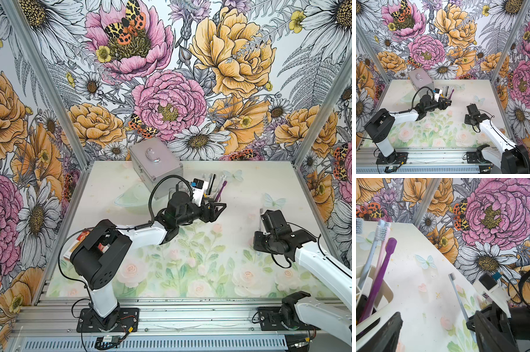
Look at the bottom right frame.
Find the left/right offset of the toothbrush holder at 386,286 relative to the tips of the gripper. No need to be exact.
89 millimetres left

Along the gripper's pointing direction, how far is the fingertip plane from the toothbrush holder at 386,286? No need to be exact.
around 71 millimetres

